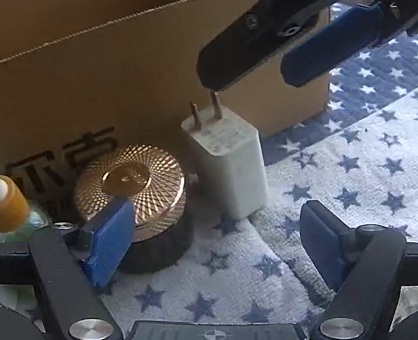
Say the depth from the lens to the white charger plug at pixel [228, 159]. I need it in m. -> Close to 0.208 m.
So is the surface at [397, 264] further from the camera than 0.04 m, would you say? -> yes
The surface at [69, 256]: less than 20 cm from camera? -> yes
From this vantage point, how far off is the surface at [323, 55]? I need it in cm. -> Roughly 15.0 cm.
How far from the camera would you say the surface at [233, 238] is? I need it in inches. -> Estimated at 8.7 in.
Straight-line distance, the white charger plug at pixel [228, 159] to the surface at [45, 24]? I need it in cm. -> Roughly 27.9 cm in a straight line.
